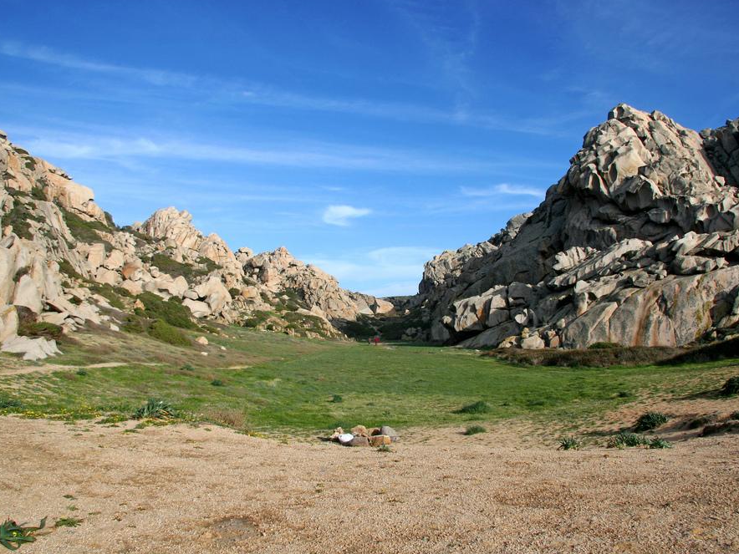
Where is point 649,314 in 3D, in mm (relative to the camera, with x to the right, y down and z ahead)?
(32836, 4442, 58830)

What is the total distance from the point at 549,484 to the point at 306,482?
714 centimetres

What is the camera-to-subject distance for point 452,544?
10.00m

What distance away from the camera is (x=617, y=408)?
2930 centimetres

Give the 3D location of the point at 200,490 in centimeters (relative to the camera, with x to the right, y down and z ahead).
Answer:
(-483, 611, 1423)

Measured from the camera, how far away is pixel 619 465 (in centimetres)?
1570

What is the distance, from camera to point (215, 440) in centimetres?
2129

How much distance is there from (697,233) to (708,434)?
61.5 metres

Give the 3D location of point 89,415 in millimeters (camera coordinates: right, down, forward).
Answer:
(-12751, 6314, 22686)

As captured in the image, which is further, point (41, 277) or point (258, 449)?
point (41, 277)

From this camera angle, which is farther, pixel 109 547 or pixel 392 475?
pixel 392 475

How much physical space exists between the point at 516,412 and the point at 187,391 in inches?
886

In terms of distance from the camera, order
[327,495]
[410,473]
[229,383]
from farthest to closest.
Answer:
[229,383], [410,473], [327,495]

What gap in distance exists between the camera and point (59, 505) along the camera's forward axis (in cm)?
1225

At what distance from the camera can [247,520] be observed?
11.9 meters

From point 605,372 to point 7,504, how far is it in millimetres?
48240

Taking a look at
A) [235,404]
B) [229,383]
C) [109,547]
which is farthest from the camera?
[229,383]

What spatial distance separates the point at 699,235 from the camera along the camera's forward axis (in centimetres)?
6705

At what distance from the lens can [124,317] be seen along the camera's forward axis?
60299mm

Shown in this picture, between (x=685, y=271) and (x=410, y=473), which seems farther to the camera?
(x=685, y=271)

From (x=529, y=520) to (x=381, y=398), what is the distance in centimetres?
2817

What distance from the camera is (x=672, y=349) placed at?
5047cm

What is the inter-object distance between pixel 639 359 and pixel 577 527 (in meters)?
46.3
